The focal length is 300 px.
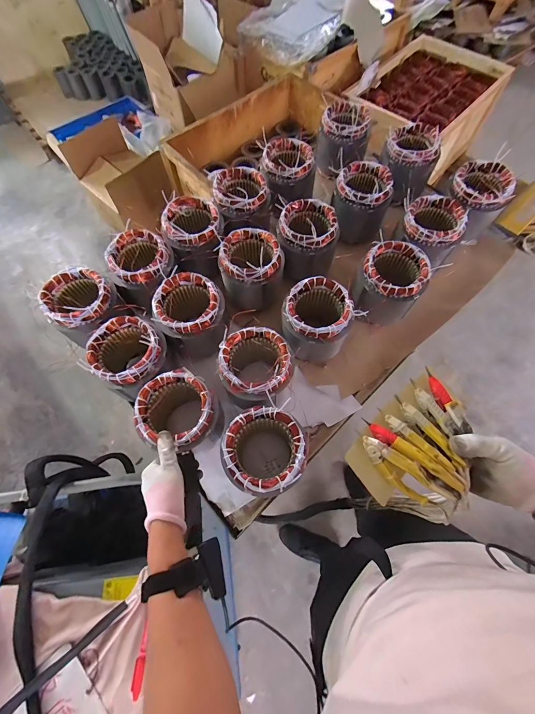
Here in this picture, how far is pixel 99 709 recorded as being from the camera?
44.8cm

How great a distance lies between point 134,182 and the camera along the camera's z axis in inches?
61.07

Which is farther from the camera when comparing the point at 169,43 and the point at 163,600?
the point at 169,43

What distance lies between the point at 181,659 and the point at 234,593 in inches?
39.97

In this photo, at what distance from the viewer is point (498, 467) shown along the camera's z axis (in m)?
0.341

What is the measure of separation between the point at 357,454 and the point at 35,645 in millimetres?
599

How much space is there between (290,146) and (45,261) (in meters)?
1.911

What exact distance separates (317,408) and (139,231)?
0.601 meters

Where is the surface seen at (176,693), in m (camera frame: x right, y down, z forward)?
(-0.090, 0.334, 0.296)

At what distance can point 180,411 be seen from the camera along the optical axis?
68.5 cm

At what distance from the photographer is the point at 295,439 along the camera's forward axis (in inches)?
20.53

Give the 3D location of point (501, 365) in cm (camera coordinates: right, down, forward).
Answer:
(135.3, 4.9, 172.3)

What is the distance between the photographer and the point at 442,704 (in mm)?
212

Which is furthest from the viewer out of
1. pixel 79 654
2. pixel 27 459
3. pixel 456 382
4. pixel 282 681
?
pixel 456 382

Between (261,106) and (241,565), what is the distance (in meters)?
2.347

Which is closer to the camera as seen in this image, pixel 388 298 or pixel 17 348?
pixel 388 298

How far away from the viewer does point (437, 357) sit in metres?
1.702

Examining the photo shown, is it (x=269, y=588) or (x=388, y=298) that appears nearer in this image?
(x=388, y=298)

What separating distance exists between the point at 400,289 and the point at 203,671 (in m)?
0.684

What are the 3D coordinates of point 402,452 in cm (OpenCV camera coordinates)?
(15.7, 11.1, 34.7)

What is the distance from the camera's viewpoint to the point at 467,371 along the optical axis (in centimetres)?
169.3

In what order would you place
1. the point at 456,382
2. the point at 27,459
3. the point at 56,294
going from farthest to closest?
the point at 456,382, the point at 27,459, the point at 56,294

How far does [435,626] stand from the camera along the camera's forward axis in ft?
0.876
